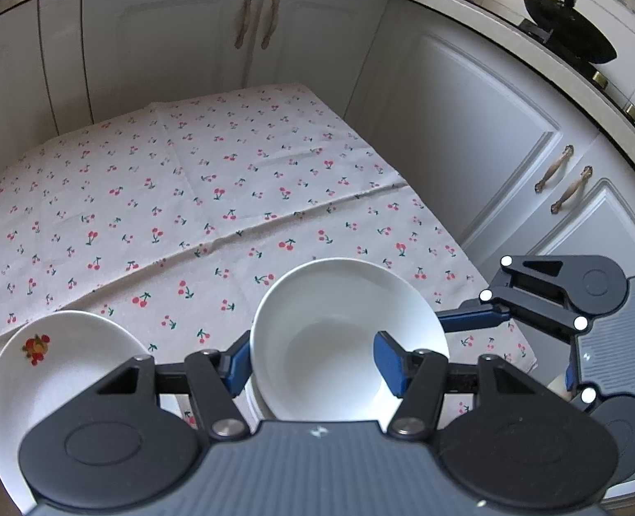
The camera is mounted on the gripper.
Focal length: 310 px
From this vantage point, how far off is the white bowl at column 343, row 317, in centimetres? Format: JSON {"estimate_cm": 17.9}
Where along the depth axis is the white plate at column 63, row 358, counting from the camera, in centimetres? Format: JSON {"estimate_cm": 17.3}
Need depth of the point at column 105, row 73 from the camera. (in centimetres) Format: JSON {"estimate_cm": 42.4}
How far off is the cherry-print cloth at column 223, row 173 from whoever took this picture, in centimetres? Format: JSON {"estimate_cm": 34.4}
does the point at column 369, row 175 exceed 84 centimeters in distance from the camera
Format: JSON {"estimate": false}
Compute the depth difference, the point at column 572, row 157 minus the point at column 359, row 274. (in centimetres) Format: JSON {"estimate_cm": 26.9}
Determine whether the point at column 332, row 476 or the point at column 157, row 188 is closer to the camera. Format: JSON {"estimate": "point at column 332, row 476"}
